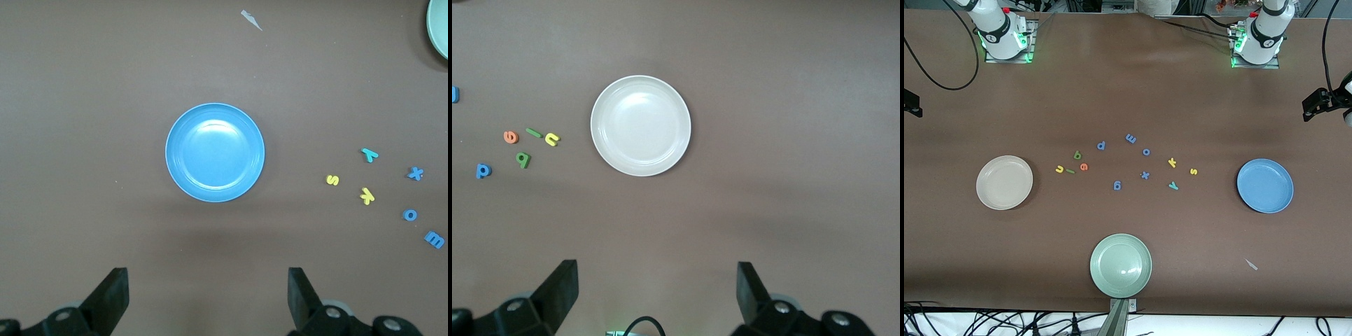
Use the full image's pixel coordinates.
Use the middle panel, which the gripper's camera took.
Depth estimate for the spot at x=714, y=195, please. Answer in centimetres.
59.1 centimetres

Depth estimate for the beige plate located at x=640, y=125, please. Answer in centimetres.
55.4 centimetres

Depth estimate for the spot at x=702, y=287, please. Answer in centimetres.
64.2 centimetres

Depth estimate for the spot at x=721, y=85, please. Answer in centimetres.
53.9 centimetres

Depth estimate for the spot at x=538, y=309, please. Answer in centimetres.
11.2 centimetres

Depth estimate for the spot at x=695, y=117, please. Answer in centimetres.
55.4 centimetres

